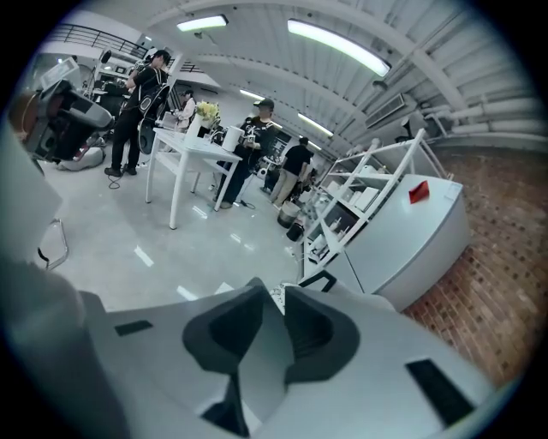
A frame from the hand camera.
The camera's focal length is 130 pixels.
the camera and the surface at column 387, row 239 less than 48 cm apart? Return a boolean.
False

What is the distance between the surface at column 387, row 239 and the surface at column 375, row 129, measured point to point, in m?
2.611 m

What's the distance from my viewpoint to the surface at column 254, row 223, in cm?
201.9 cm

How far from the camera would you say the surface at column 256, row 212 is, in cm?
237.2 cm

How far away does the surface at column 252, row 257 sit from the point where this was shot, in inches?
55.3 in

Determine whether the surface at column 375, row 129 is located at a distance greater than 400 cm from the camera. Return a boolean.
False

